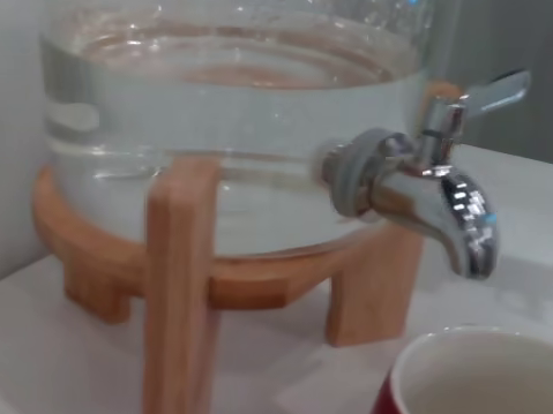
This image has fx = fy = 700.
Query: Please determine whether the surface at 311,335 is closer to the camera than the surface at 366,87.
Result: nope
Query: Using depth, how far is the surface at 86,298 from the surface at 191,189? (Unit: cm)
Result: 20.2
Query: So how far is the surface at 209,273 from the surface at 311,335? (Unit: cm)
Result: 16.1
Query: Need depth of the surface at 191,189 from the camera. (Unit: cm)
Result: 19.5
